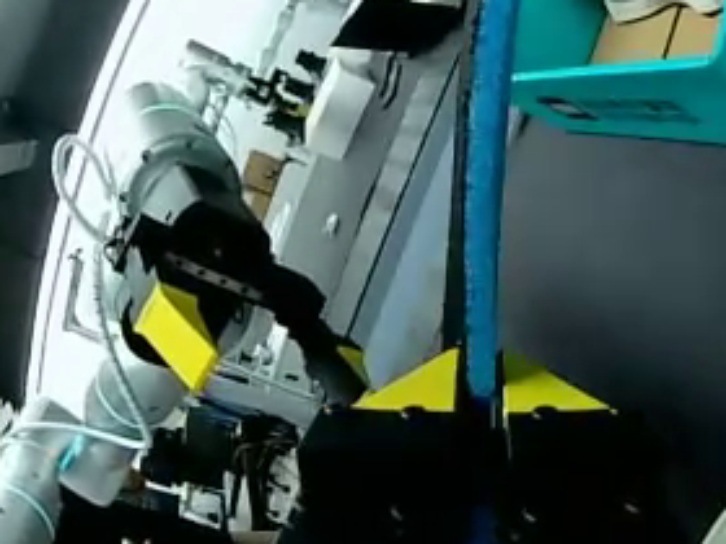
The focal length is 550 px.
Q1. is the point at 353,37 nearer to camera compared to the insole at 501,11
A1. no

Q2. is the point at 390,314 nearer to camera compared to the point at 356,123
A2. yes

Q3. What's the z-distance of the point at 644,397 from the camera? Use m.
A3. Maybe 0.41 m.

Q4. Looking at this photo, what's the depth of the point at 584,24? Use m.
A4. Approximately 0.58 m.

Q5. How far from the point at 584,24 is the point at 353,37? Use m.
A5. About 0.89 m, straight-line.

